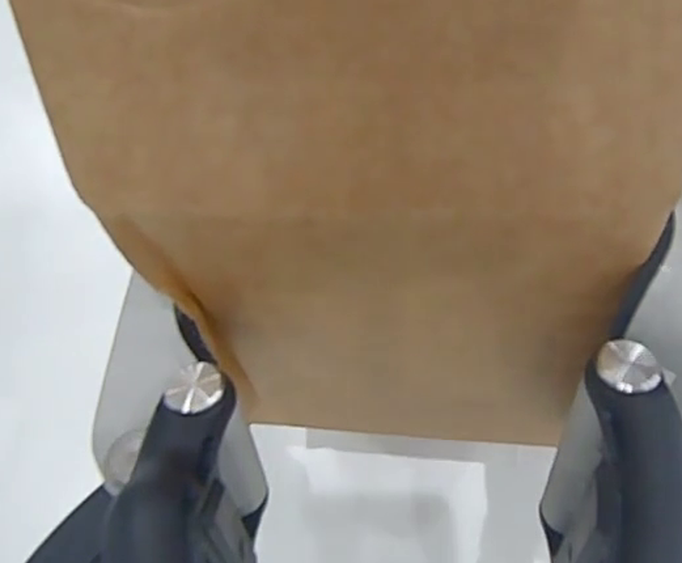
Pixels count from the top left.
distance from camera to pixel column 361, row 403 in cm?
About 12.2 centimeters.

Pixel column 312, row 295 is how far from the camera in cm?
About 9.7 centimeters.

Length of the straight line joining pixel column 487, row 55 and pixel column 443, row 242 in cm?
About 2.8 centimeters.

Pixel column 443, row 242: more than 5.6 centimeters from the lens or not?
Yes.

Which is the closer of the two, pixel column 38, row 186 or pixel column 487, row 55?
Pixel column 487, row 55.

